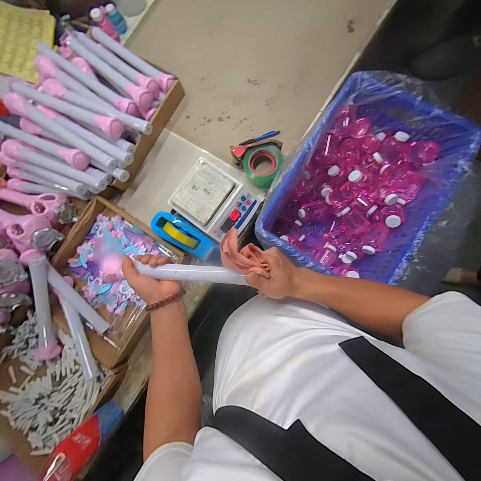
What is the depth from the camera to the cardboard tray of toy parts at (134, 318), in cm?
61.4
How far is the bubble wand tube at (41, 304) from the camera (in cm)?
58.2
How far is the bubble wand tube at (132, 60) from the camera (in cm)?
63.1
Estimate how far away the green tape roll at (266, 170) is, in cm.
59.2
